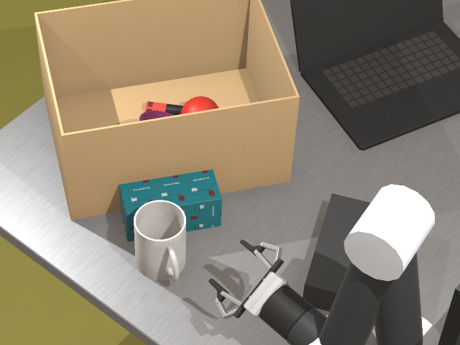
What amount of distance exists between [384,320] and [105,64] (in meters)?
0.82

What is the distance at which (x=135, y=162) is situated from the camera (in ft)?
6.64

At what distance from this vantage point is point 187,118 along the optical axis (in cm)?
197.6

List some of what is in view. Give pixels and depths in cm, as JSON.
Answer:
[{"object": "laptop", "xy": [379, 64], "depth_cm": 236.0}, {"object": "box", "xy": [178, 191], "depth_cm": 204.9}]

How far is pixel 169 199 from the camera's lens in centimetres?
203.7

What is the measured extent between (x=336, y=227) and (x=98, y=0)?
183.4 cm

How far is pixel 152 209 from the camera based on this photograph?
2004 mm

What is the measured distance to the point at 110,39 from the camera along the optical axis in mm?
2206

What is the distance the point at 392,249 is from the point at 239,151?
1.868 ft

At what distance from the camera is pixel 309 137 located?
2.24m

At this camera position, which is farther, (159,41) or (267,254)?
(159,41)

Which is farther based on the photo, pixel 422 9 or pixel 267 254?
pixel 422 9

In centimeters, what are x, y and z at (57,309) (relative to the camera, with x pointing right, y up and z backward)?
(-42.0, -33.4, -292.6)

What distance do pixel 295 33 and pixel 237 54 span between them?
118mm

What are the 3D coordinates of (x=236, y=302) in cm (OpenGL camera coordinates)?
(1.1, -20.2, -185.6)

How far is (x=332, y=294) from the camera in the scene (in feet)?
6.41

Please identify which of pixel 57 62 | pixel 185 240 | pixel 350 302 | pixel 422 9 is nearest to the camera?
pixel 350 302

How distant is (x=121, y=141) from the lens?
6.489ft
